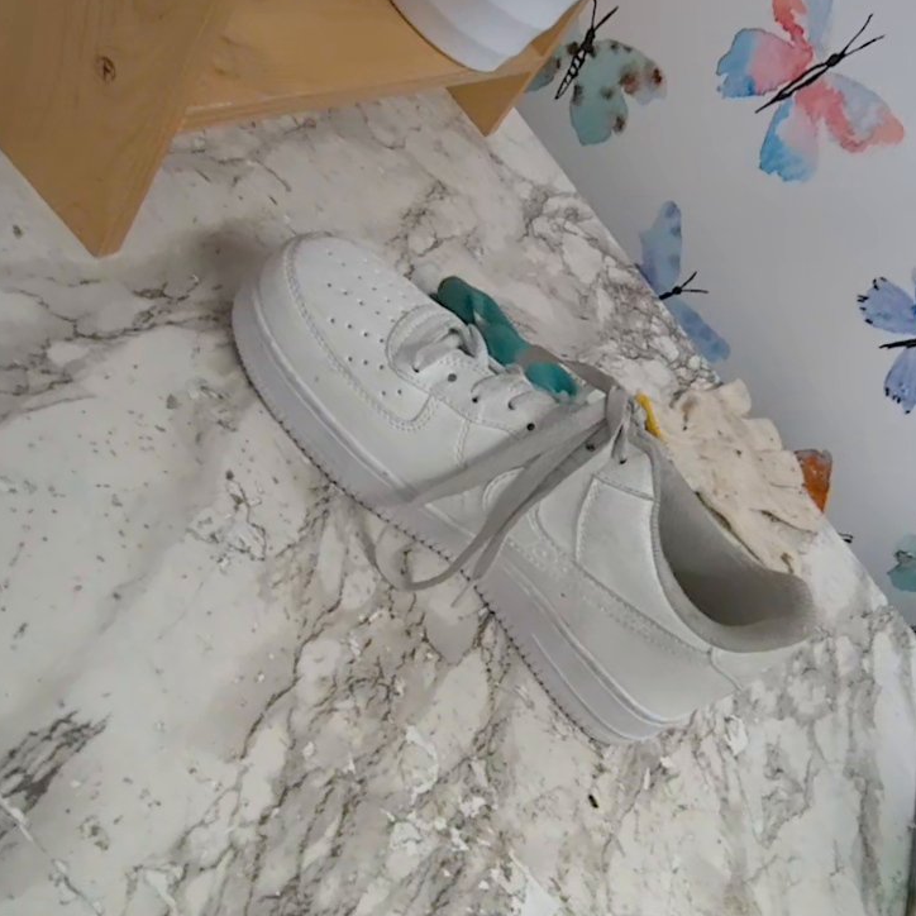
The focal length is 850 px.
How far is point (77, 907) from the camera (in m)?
0.24
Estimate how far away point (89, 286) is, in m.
0.35
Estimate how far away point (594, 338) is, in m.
0.62
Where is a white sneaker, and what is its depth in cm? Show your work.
Location: (534, 483)
Opposite edges: (294, 241), (716, 700)
Apparent size = sqrt((716 - 294)^2 + (700 - 241)^2) = 624 px
Actual size: about 26.5 cm
Depth = focal length * actual size / apparent size = 850 * 26.5 / 624 = 36.1 cm
